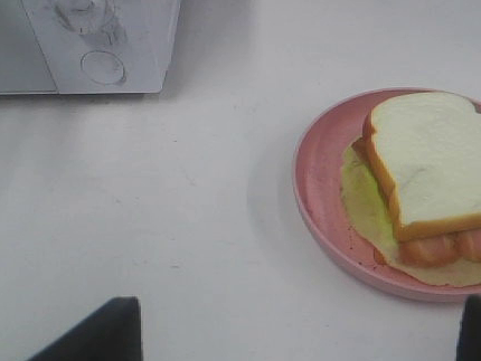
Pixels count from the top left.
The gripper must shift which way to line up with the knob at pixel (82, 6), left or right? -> Left
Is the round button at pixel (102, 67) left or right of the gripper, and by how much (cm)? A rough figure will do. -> 16 centimetres to the left
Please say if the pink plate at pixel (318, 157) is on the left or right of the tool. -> Right
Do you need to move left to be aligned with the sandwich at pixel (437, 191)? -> No
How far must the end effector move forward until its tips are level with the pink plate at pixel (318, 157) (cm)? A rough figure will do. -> ~35 centimetres
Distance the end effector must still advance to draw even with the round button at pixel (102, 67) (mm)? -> ~393 millimetres
